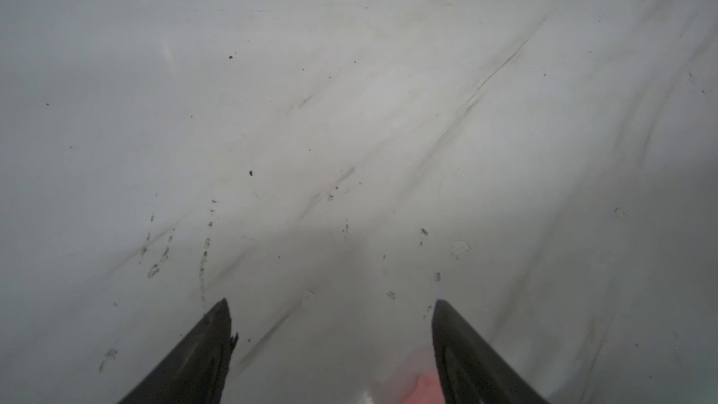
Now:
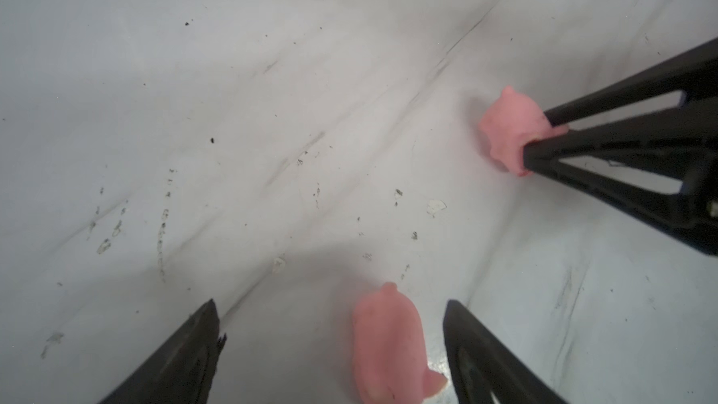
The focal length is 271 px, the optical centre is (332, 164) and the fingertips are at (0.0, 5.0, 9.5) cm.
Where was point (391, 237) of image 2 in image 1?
[414, 276]
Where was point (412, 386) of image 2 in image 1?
out of view
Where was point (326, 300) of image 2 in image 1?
[351, 335]
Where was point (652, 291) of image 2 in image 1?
[679, 348]
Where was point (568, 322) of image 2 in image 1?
[588, 375]
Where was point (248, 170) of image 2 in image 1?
[282, 203]
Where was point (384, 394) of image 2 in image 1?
out of view
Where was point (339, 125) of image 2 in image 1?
[369, 161]
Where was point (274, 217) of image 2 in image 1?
[305, 251]
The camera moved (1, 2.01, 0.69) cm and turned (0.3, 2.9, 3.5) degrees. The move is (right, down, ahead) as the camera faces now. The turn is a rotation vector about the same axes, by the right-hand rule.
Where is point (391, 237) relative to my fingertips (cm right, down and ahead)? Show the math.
Match in image 1: (414, 276)
Lens distortion: small
With the camera's turn undone = (414, 276) rotated by (-0.3, -2.9, -3.5) degrees = (406, 271)
Shift in y = 271 - 237 = 34 px
Pixels from centre = 271 - 164 = 107 px
Depth = (focal length * move down - pixels from centre * move ahead) / shift = (271 * 2.01 - 107 * 0.69) / 34 = (544.71 - 73.83) / 34 = 470.88 / 34 = 13.8 cm
Right of the camera ~ 3.0 cm
Down from the camera ~ 3.5 cm
Offset = (right, down, depth) - fingertips = (3.0, 3.5, 13.8) - (0.0, 5.0, 9.5) = (3.0, -1.5, 4.3) cm
If I closed now, would that point be between the fingertips? no
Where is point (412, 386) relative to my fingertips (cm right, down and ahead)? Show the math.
Match in image 1: out of view, so can't triangulate
Estimated depth ~ 9.7 cm
Right of the camera ~ 2.9 cm
Down from the camera ~ 7.5 cm
Offset = (right, down, depth) - fingertips = (2.9, 7.5, 9.7) - (0.0, 5.0, 9.5) = (2.9, 2.5, 0.2) cm
If I closed now, would that point be between the fingertips? no
